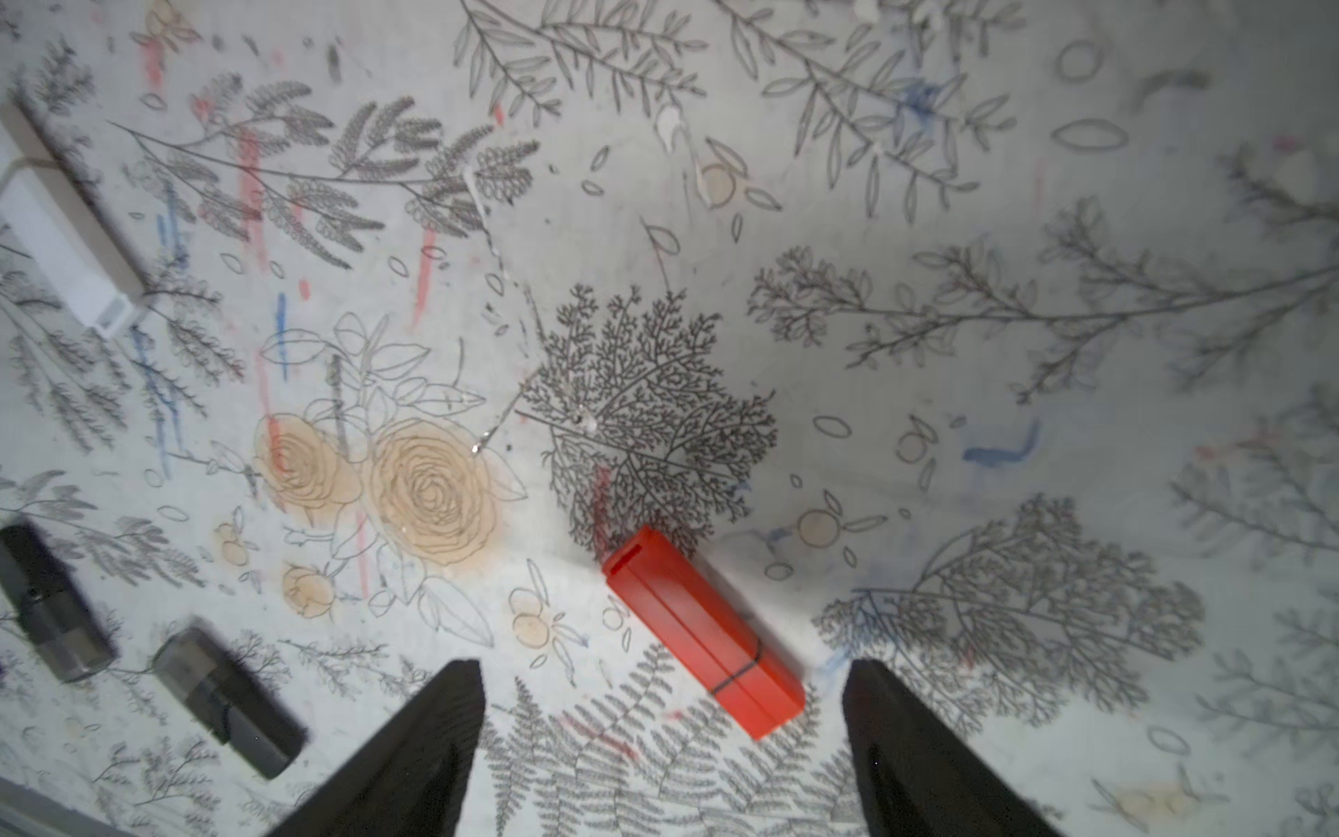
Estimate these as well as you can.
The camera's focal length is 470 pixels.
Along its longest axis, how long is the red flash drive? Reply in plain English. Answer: The object referred to as the red flash drive is roughly 56 millimetres long.
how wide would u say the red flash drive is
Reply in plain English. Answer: Measured across, the red flash drive comes to 17 millimetres.
